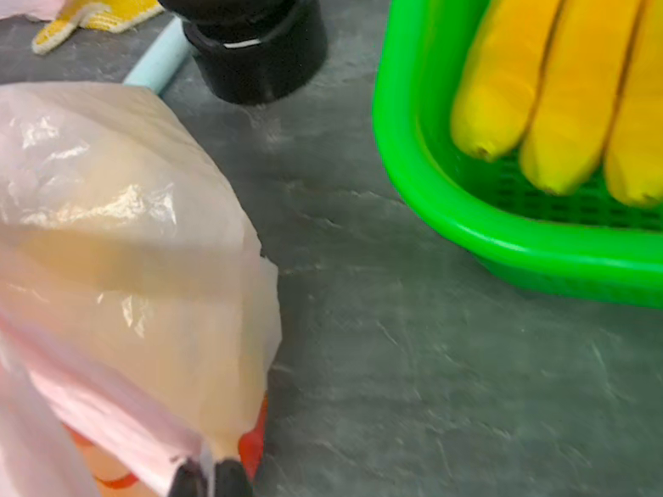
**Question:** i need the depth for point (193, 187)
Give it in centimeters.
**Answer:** That's 19.1cm.

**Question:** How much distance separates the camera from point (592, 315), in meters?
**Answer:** Approximately 0.290m.

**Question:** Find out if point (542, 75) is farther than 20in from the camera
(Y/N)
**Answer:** N

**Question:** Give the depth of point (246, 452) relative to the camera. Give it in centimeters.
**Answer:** Estimated at 22.7cm.

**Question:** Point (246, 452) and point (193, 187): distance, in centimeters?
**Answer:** About 9.9cm, straight-line.

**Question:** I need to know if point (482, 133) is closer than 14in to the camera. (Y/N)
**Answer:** Y

